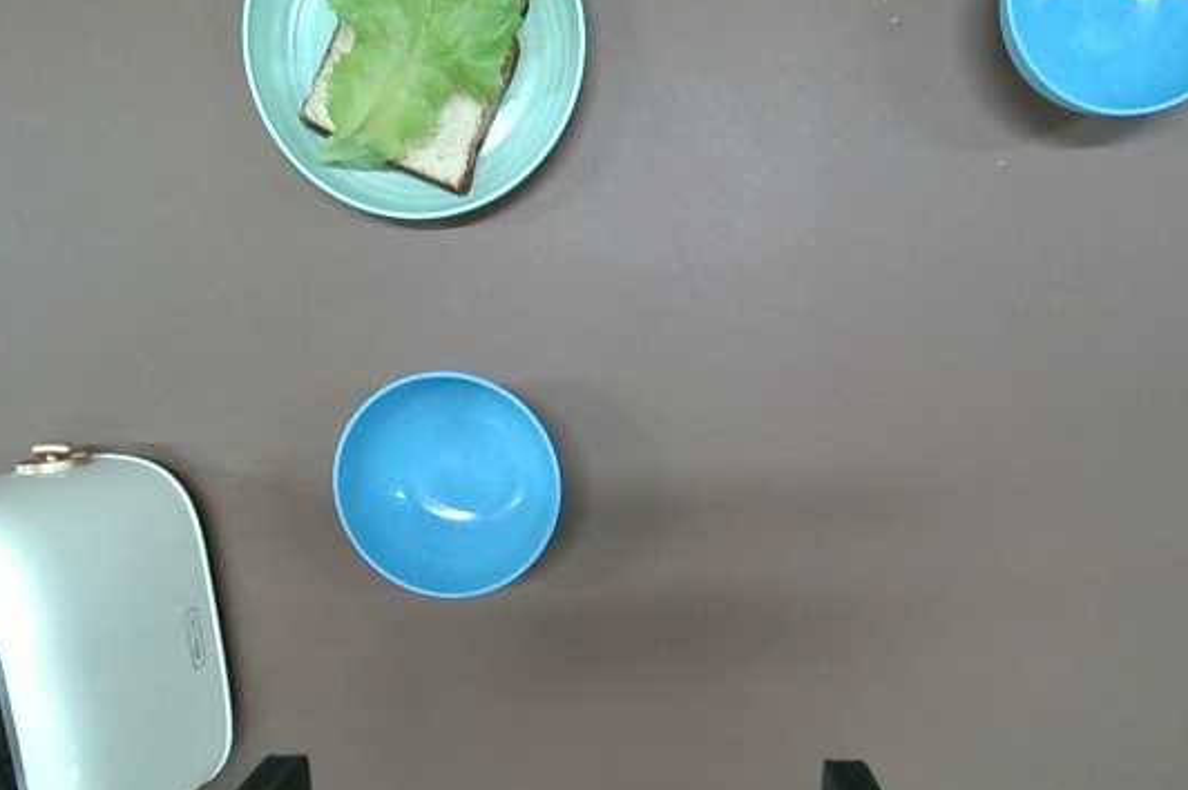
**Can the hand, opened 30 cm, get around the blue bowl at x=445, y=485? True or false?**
true

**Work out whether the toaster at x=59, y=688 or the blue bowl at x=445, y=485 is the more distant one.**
The farther one is the blue bowl.

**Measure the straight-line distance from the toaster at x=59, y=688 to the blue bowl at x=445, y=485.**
I get 22.8 cm.

